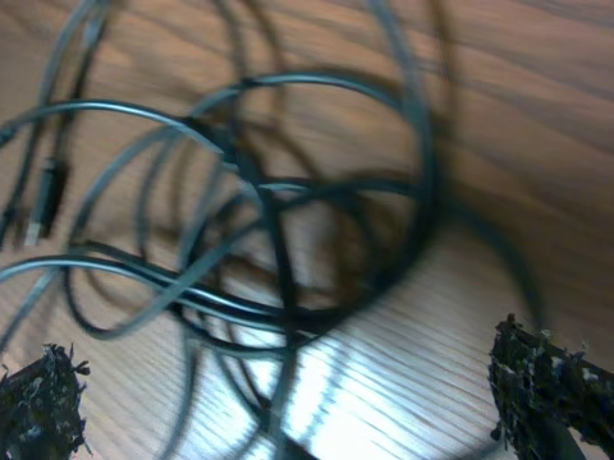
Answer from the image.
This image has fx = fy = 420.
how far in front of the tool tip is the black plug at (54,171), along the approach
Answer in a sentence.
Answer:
The remaining forward travel before the fingers are even with the black plug at (54,171) is 13.2 cm.
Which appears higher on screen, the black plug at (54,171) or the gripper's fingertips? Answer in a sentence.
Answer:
The black plug at (54,171) is higher in the shot.
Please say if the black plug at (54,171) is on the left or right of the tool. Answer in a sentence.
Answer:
To bring the tool in line with the black plug at (54,171), nudge it left.
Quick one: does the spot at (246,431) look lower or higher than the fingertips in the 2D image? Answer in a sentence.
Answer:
In the 2D image, the spot at (246,431) appears lower than the fingertips.
